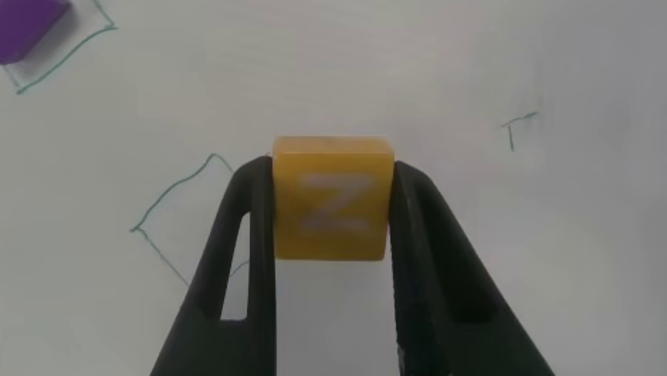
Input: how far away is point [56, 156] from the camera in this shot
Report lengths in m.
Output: 0.170
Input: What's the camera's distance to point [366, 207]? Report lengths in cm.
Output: 12.1
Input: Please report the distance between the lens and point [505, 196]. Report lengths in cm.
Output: 21.4
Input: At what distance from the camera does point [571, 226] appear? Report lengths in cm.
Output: 22.7
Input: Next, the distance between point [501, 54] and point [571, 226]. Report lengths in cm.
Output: 9.2
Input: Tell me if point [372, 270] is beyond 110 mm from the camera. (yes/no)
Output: yes
